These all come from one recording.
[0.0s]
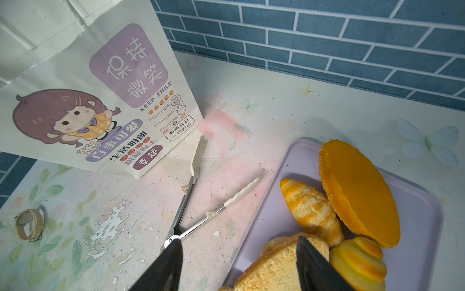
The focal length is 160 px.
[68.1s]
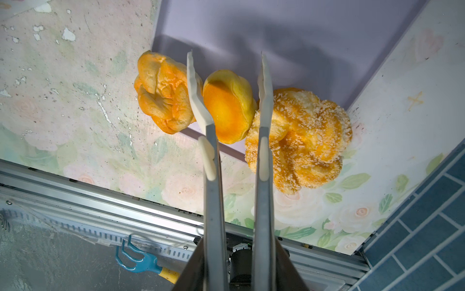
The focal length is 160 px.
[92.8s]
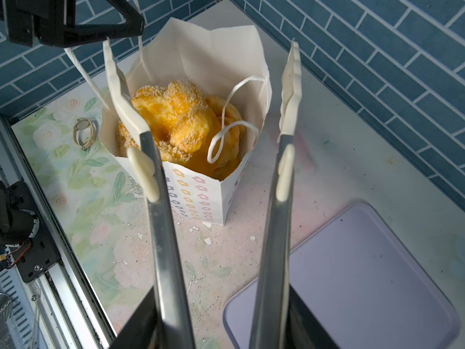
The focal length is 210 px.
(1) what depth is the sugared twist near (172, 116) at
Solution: 27.4 cm
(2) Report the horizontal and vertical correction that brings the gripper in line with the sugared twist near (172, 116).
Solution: 5.5 cm left, then 2.2 cm up
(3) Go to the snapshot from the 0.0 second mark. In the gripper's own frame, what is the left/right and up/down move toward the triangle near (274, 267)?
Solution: 5.6 cm right, then 15.7 cm down
